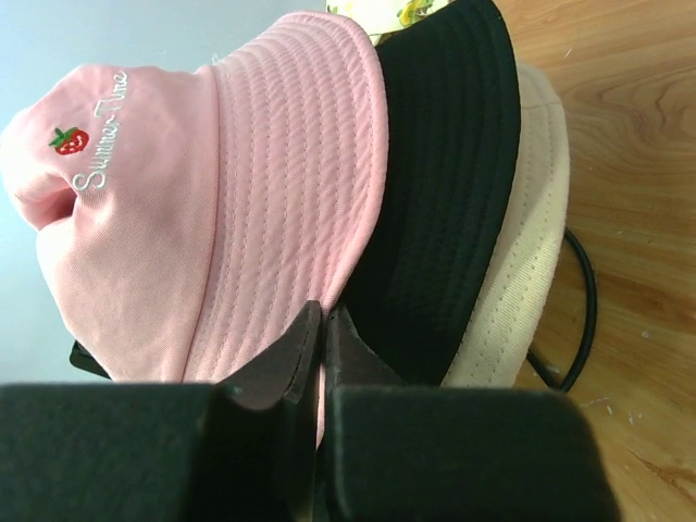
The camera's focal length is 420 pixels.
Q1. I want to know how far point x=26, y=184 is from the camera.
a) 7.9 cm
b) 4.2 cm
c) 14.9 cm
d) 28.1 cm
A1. c

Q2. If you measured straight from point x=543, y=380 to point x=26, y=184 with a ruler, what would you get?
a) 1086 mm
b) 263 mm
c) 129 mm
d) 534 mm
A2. b

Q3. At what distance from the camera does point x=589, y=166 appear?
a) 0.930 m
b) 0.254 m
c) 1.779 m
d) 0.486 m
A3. b

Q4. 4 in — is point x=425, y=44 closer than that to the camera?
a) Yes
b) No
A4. b

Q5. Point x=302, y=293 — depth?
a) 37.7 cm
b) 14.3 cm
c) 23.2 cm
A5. b

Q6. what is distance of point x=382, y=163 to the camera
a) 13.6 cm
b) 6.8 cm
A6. a

